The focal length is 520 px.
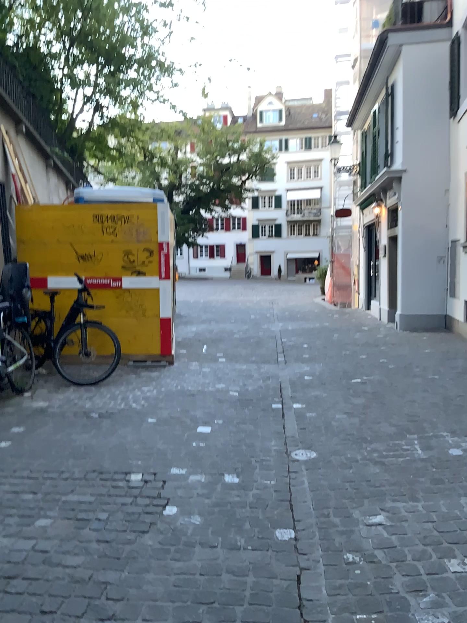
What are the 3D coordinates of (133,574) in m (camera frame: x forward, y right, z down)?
(2.15, -0.41, 1.12)

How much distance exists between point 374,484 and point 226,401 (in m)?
1.96

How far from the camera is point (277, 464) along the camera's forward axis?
129 inches

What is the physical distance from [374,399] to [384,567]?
2.51 m

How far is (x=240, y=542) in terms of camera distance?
2.39 m

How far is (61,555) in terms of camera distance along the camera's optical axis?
89.2 inches

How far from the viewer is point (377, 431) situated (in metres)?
3.81

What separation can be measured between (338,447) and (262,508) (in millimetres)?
999

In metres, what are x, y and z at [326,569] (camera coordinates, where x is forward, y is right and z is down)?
(2.19, 0.40, 1.12)

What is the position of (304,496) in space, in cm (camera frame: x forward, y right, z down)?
(284, 39, 105)

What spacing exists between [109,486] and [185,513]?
0.55 m

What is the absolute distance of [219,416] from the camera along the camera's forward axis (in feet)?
14.0

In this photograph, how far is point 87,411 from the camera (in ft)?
14.3

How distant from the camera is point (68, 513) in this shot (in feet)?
8.65

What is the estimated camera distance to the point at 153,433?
3.85 metres

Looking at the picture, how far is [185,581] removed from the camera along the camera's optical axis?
210cm
